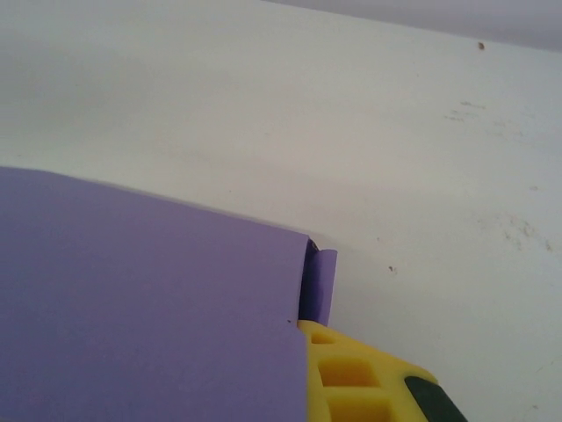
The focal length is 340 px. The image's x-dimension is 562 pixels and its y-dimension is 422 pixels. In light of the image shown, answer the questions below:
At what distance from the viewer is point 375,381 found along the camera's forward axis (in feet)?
0.209

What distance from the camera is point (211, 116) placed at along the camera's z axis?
265 mm

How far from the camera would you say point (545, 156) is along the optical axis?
0.875 feet

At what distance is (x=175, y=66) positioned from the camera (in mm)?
303

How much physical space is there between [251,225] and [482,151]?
0.626ft

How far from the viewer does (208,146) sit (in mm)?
244

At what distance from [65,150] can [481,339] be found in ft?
0.908

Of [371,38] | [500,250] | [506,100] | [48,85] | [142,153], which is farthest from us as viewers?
[371,38]

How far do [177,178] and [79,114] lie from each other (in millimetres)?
103

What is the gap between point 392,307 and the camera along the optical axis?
18.0 cm

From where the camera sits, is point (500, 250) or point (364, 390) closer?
point (364, 390)

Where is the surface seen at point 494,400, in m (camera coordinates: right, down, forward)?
(0.097, 0.087, 0.156)

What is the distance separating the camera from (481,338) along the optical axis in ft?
0.568

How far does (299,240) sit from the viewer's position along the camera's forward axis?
0.199m

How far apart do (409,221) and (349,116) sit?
0.350 ft

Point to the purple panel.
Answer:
(149, 307)

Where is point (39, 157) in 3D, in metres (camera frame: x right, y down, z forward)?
(-0.162, -0.035, 0.226)

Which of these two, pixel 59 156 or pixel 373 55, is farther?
pixel 373 55
